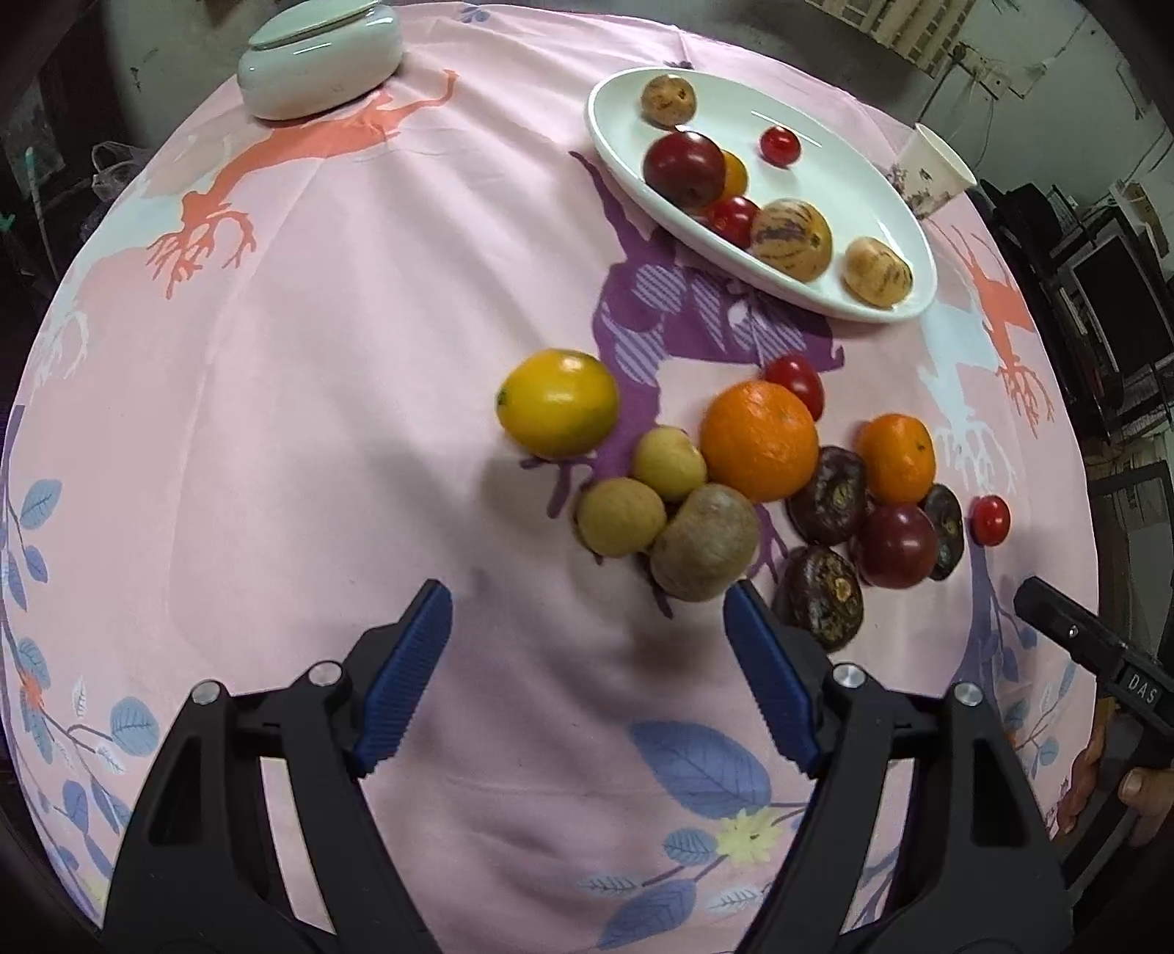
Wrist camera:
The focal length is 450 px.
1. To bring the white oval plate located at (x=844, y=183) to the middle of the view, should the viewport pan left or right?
right
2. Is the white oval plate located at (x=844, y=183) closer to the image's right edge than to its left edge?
yes
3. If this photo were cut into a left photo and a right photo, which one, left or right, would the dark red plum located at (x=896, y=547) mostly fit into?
right
